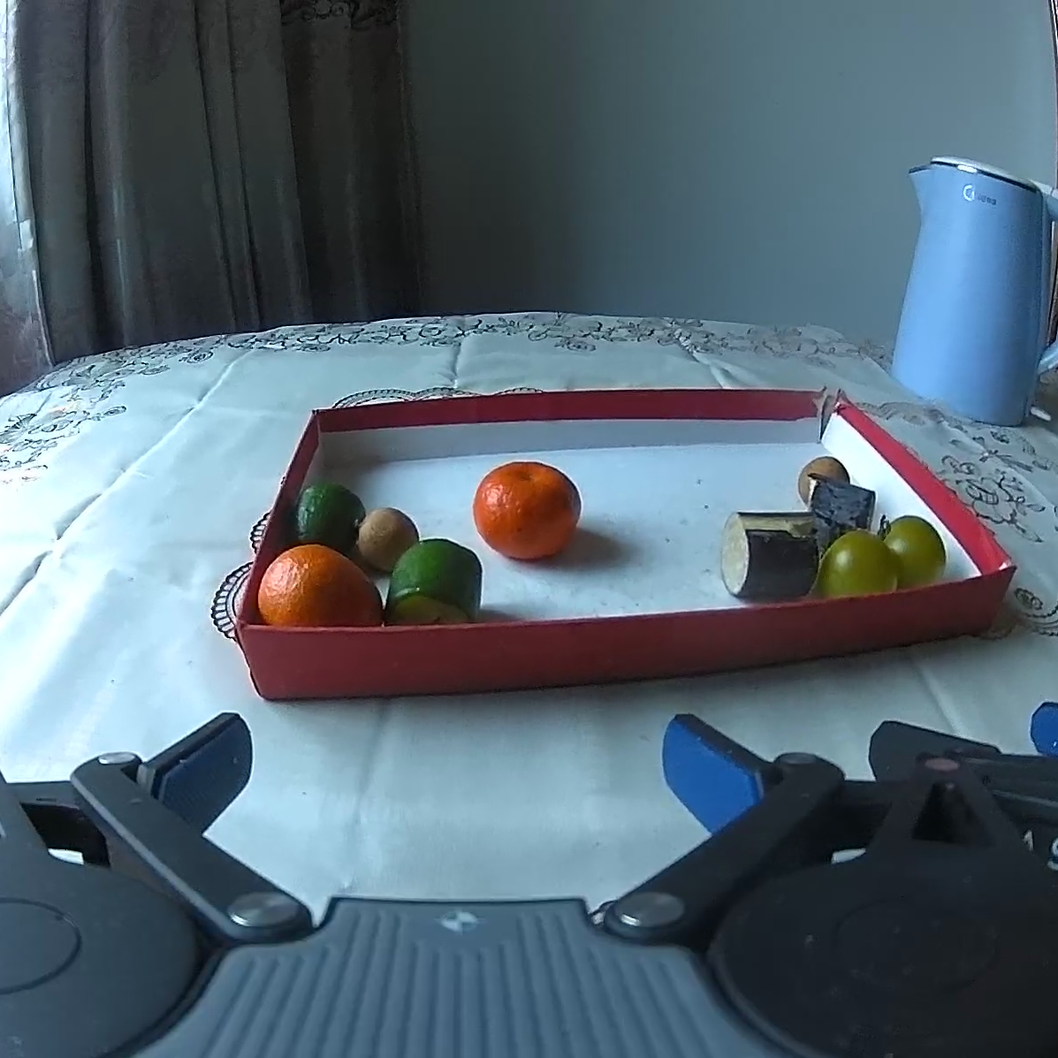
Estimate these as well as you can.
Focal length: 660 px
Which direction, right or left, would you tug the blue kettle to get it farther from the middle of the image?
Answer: Right
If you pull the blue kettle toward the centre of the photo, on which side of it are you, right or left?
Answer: Left
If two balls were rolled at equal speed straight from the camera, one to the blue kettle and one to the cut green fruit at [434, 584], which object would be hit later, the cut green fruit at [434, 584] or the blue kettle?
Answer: The blue kettle
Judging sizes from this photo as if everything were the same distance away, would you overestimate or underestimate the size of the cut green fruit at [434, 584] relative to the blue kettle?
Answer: Overestimate
